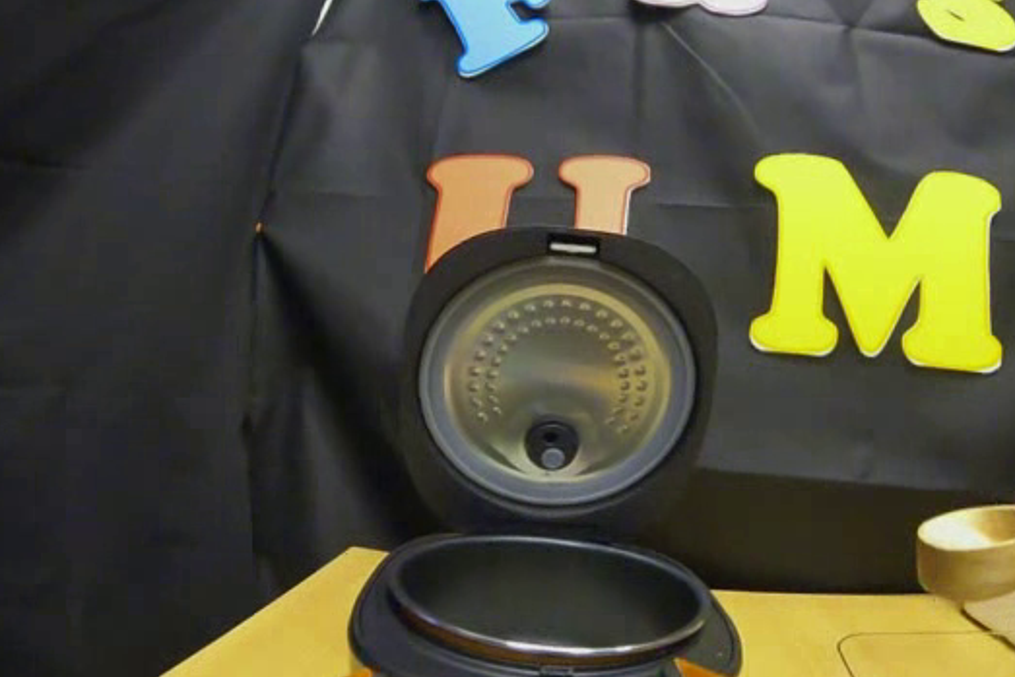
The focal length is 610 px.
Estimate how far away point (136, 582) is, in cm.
74.9
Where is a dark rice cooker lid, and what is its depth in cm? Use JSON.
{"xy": [561, 313], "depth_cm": 40.7}
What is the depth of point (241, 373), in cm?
88.1
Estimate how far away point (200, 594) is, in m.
0.835
